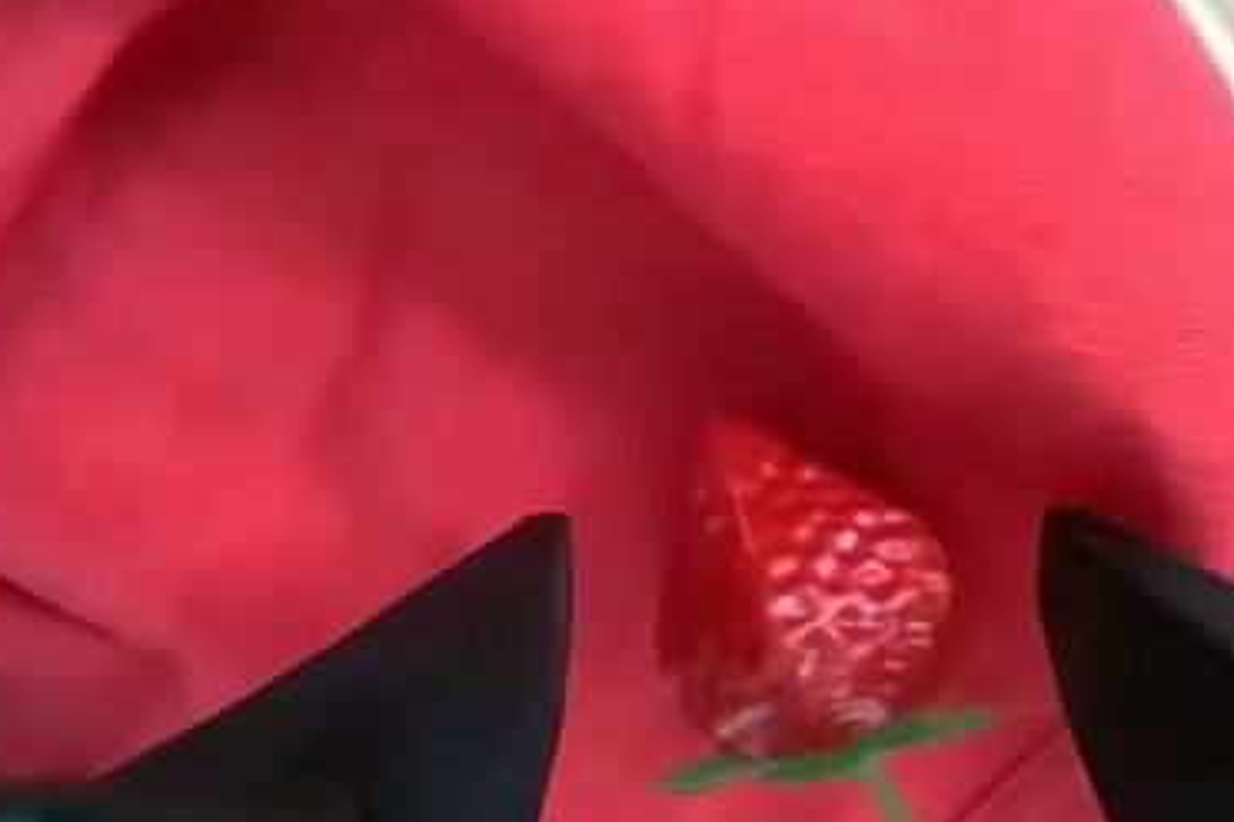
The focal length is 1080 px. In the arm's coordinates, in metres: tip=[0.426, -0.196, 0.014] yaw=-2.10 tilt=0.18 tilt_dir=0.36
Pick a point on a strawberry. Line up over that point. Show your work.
Strawberry: pixel (806, 597)
Spot straight below the gripper: (824, 555)
Error right in the image ~ -0.001 m
Error up in the image ~ 0.000 m
Image right, in the arm's axes = (cos(yaw), sin(yaw)) = (cos(-2.10), sin(-2.10)) = (-0.505, -0.863)
Image up, in the arm's axes = (-sin(yaw), cos(yaw)) = (0.863, -0.505)
Move = error right * image right + error up * image up = -0.001 * (-0.505, -0.863) + 0.000 * (0.863, -0.505) = (0.001, 0.001) m
Target = tip + move = (0.426, -0.196) + (0.001, 0.001) = (0.427, -0.195) m
Distance to move = sqrt(0.001**2 + 0.001**2) = 0.001 m
Lined up before the move (within 0.02 m)? 0.001 < 0.02, so yes
